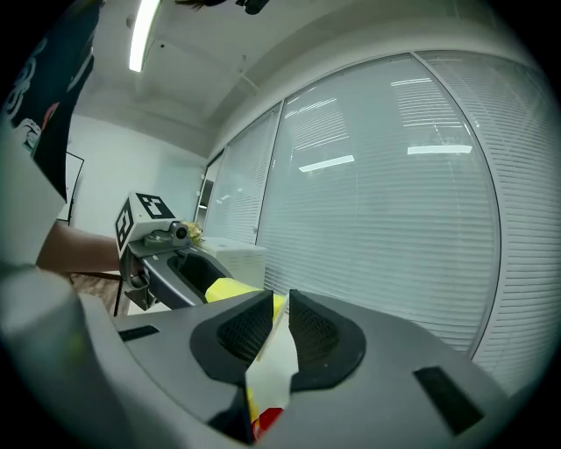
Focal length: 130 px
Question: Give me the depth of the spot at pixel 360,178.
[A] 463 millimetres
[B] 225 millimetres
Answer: A

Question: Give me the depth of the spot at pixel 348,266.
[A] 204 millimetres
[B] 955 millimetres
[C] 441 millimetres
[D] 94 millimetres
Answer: C

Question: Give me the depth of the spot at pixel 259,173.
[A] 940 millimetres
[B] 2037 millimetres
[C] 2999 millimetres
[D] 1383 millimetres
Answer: A

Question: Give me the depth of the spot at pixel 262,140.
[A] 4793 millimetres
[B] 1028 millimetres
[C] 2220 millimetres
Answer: B

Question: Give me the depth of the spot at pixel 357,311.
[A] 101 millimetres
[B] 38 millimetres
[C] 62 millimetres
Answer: C

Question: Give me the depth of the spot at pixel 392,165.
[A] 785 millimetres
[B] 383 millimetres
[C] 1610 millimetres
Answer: B

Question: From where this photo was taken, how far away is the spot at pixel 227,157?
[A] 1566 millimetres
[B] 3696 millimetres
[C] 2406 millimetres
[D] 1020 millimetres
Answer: A

